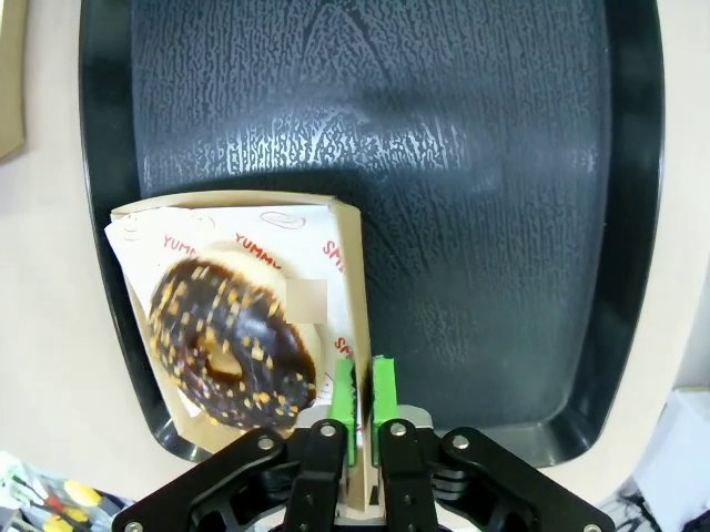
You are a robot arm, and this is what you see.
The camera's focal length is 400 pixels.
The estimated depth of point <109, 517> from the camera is fifty-four centimetres.
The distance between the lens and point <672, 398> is one hundred twenty-three centimetres.
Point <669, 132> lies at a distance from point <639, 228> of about seven centimetres.
